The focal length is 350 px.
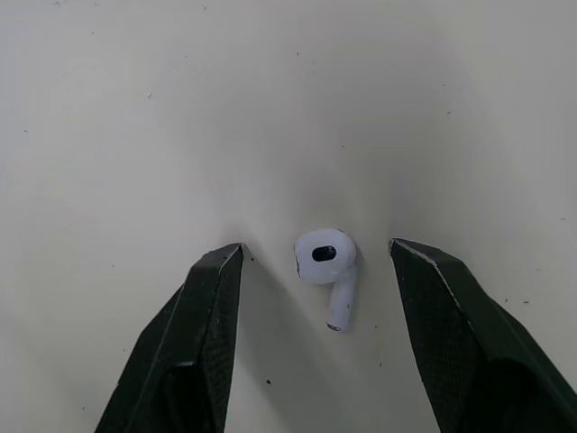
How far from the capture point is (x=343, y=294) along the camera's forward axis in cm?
9.9

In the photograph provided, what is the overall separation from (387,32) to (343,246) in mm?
60

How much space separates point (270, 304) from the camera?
10.5 centimetres

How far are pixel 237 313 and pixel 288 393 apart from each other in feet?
0.11

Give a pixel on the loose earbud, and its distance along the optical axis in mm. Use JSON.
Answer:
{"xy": [324, 257], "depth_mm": 97}

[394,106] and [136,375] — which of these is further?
[394,106]

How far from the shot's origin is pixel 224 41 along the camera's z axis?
0.10m

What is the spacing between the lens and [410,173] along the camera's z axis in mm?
100

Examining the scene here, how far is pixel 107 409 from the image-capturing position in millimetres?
58

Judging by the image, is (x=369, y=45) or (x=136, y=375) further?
(x=369, y=45)

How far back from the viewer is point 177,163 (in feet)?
0.34

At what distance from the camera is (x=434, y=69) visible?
96 mm

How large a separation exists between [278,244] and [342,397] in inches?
2.02

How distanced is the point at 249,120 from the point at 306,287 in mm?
51

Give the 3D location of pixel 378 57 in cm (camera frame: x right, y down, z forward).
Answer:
(2.5, -4.4, 9.6)

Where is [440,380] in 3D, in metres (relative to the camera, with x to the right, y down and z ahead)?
(0.032, 0.034, 0.072)

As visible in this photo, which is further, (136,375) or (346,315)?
(346,315)

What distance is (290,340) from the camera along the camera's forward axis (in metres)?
0.11
